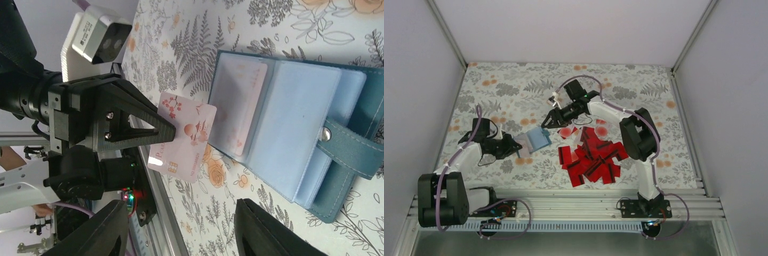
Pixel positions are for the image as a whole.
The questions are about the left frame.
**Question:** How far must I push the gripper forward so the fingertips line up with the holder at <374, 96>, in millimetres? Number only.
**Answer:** 60

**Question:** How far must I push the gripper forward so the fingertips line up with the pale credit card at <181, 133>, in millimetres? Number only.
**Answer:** 126

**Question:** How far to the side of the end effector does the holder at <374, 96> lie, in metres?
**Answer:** right by 0.110

